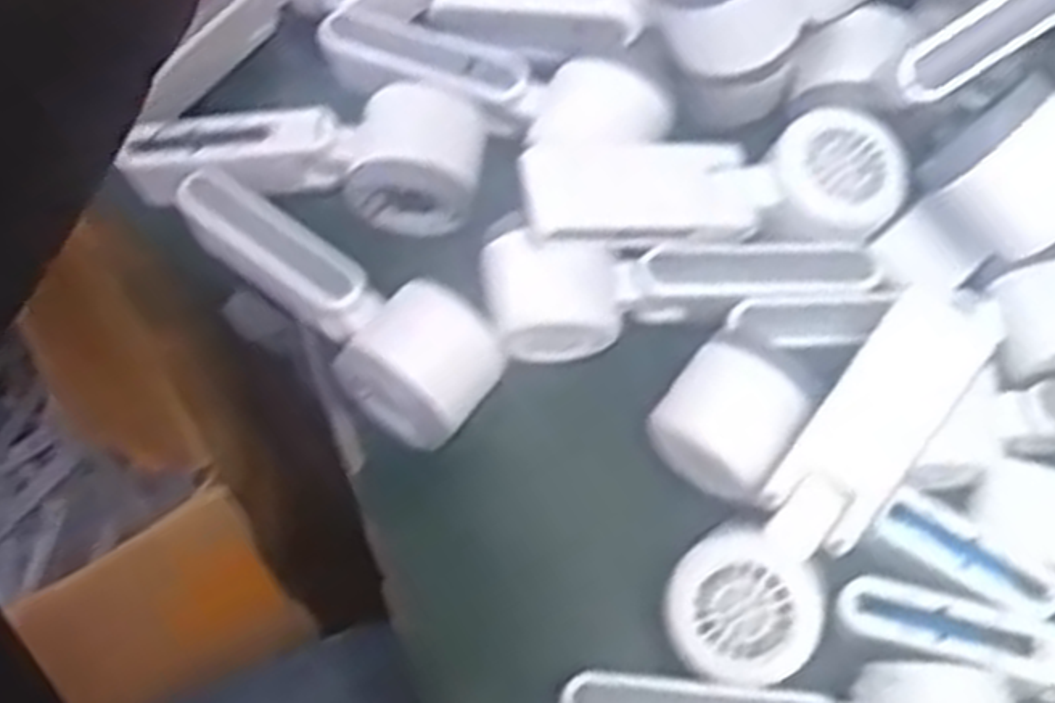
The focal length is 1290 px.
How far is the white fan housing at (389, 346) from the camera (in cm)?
58.0
